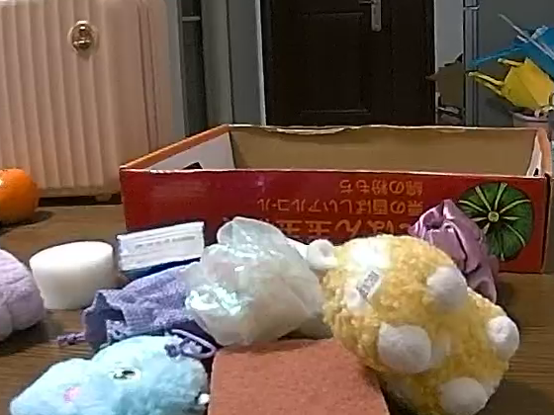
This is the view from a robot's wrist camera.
Q1. Suppose the yellow plush gets bumped rightward in the photo. Does that move it toward the centre?
[A] yes
[B] no
A1. B

Q2. Is a leftward sweep from the image centre the one that risks meeting the yellow plush?
[A] yes
[B] no
A2. B

